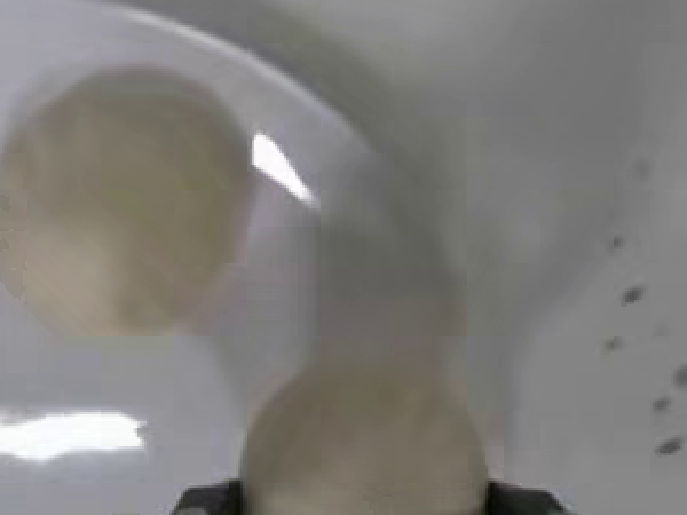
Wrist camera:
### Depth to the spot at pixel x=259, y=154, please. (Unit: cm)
27.9

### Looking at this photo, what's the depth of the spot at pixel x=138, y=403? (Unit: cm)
28.7

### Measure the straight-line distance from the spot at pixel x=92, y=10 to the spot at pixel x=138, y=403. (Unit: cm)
14.5

